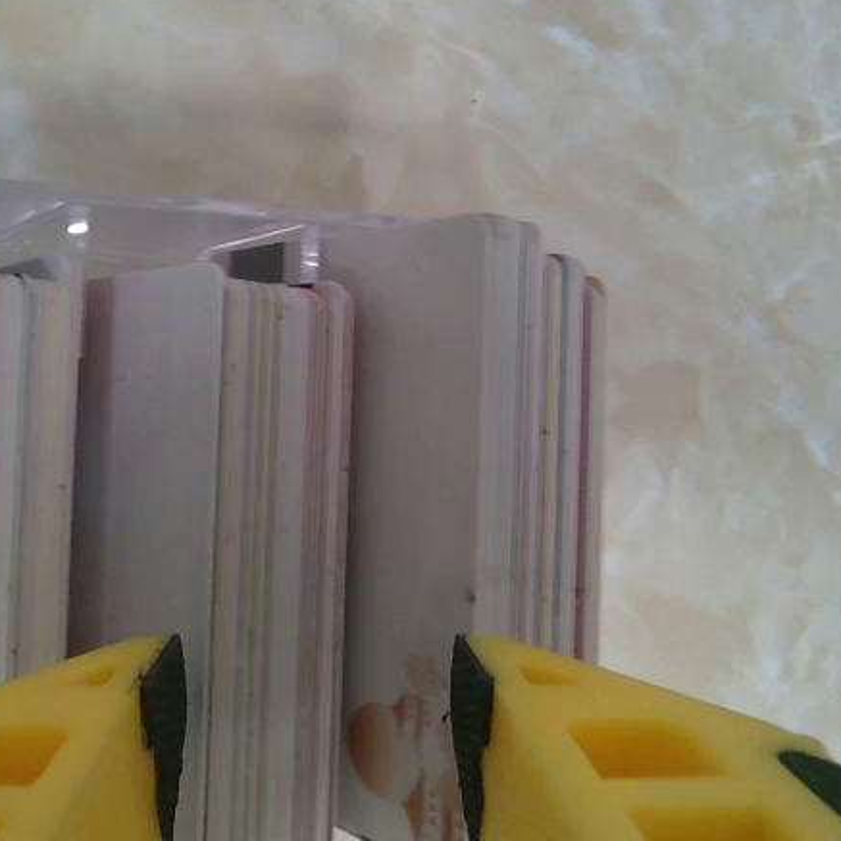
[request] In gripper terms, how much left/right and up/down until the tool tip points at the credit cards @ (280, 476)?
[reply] Left: 5 millimetres, then up: 19 millimetres
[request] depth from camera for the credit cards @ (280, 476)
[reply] 99 millimetres
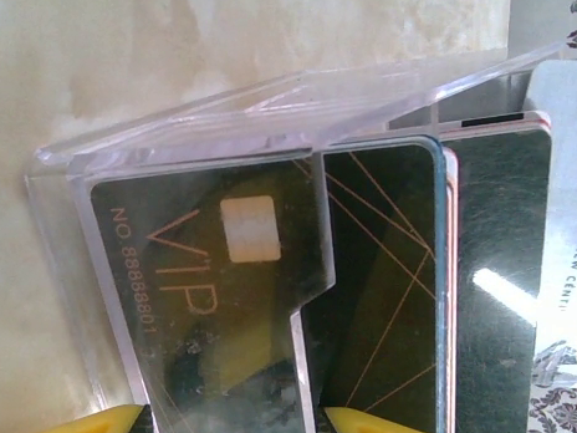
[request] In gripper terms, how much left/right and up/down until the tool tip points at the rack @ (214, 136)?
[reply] Left: 3 millimetres, then up: 54 millimetres
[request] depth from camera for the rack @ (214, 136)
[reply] 79 millimetres
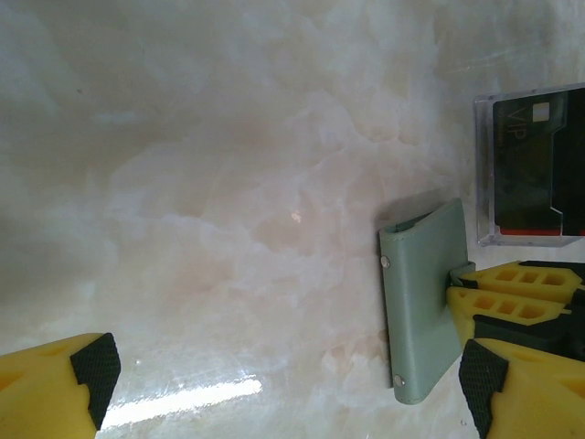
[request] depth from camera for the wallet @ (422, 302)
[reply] 198 millimetres
